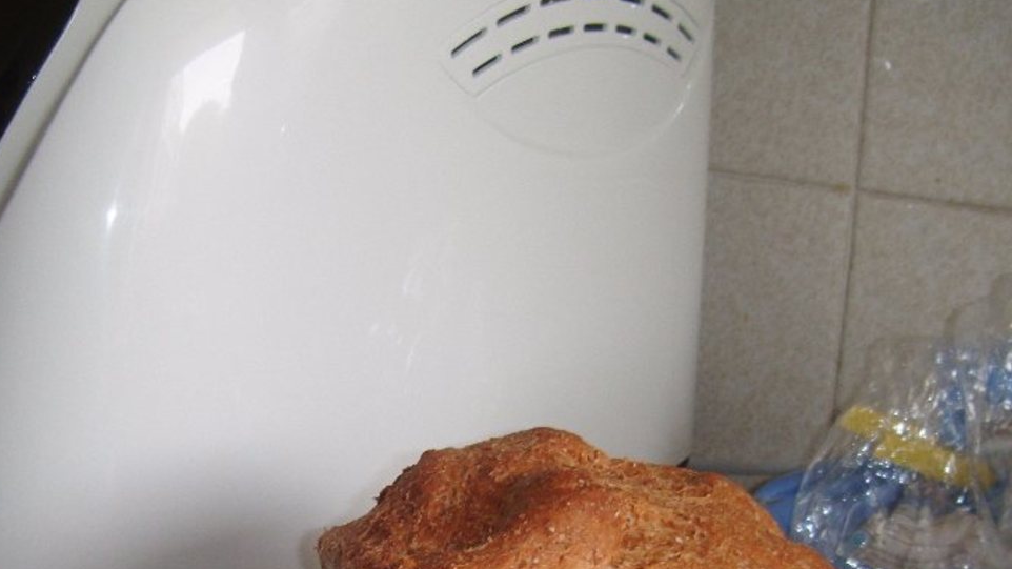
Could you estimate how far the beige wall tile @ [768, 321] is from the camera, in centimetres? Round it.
It's roughly 115 cm from the lens.

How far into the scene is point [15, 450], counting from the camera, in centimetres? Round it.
87 cm from the camera.

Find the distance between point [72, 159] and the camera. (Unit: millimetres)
Point [72, 159] sits about 852 mm away.

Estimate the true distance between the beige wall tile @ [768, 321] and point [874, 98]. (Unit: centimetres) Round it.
About 11 cm apart.

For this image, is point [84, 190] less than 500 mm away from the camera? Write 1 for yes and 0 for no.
0

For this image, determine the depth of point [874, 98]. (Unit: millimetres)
About 1086 mm from the camera.

